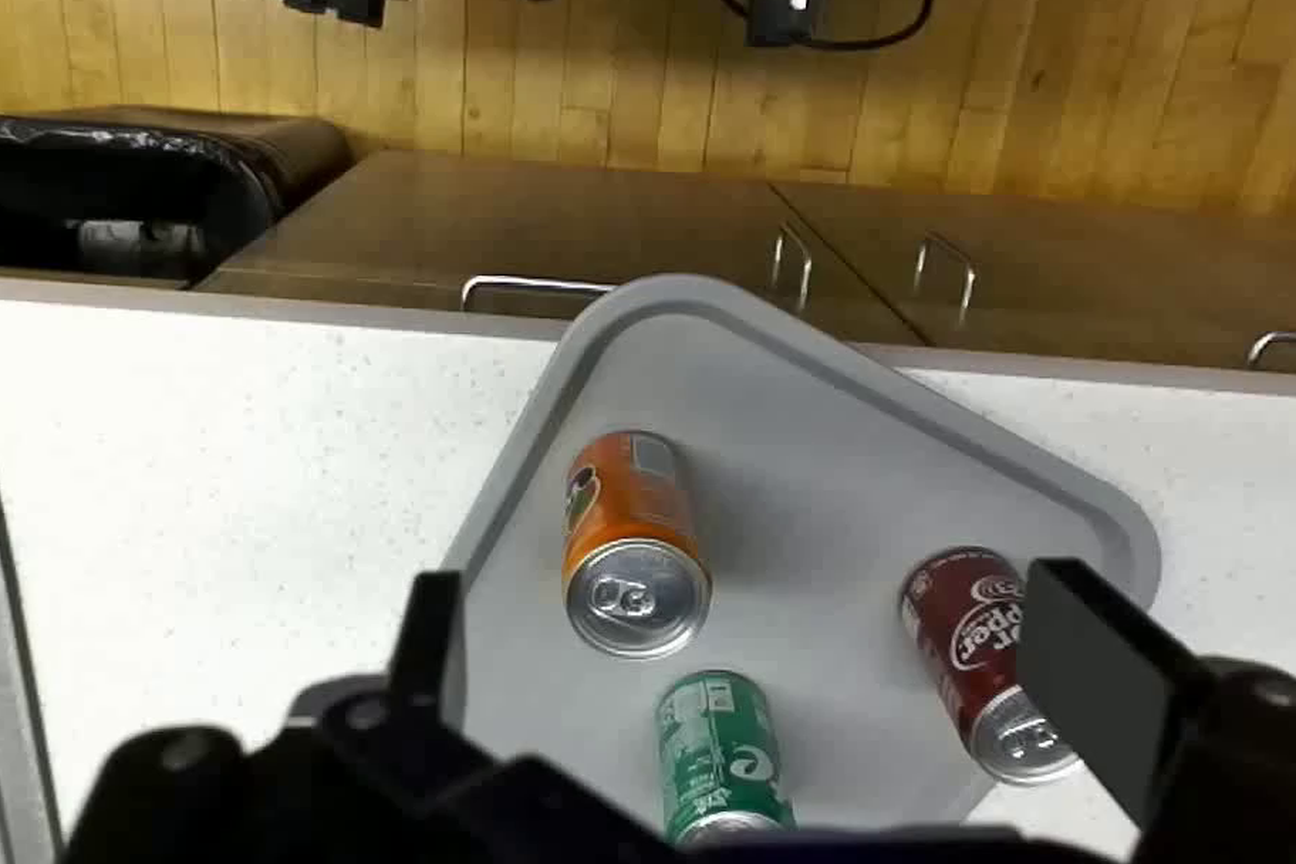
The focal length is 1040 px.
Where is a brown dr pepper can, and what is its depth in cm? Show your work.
Pixel: (959, 631)
Endpoints: (946, 550), (1019, 783)
Size in pixels = √((1019 − 946)² + (783 − 550)²) = 244 px
Physical size ≈ 11.1 cm
Distance = focal length × physical size ÷ size in pixels = 1040 × 11.1 ÷ 244 = 47.3 cm
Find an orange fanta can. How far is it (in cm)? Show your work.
Pixel: (628, 500)
Endpoints: (562, 563), (693, 530)
Size in pixels = √((693 − 562)² + (563 − 530)²) = 135 px
Physical size ≈ 5.1 cm
Distance = focal length × physical size ÷ size in pixels = 1040 × 5.1 ÷ 135 = 39.3 cm
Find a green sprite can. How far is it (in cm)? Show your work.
Pixel: (718, 751)
Endpoints: (658, 761), (778, 745)
Size in pixels = √((778 − 658)² + (761 − 745)²) = 121 px
Physical size ≈ 5.5 cm
Distance = focal length × physical size ÷ size in pixels = 1040 × 5.5 ÷ 121 = 47.3 cm
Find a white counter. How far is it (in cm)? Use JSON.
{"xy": [240, 489], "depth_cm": 49.3}
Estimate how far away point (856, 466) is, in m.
0.48
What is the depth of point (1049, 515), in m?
0.48
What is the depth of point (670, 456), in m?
0.46
